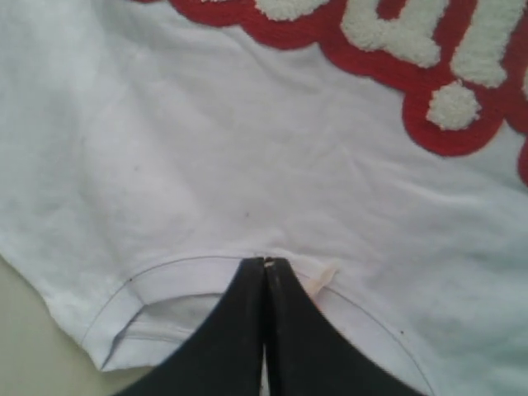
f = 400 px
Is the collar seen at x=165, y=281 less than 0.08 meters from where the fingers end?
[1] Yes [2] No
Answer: 2
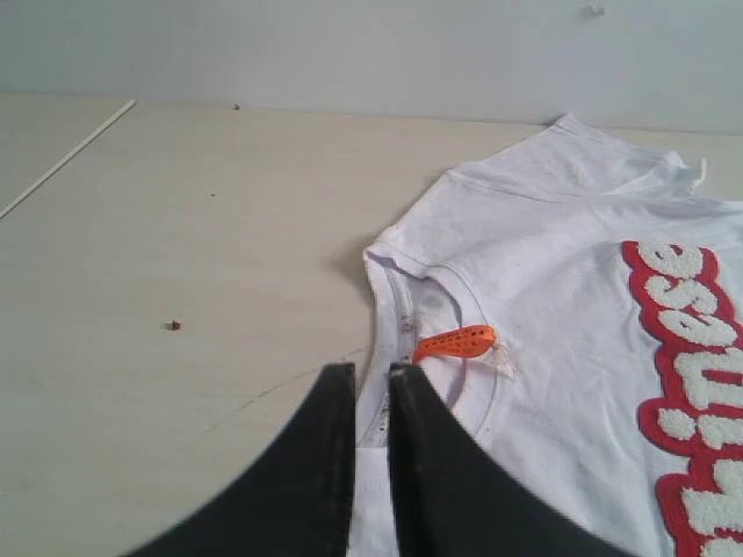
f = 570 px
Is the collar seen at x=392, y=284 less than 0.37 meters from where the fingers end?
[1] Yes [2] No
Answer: 1
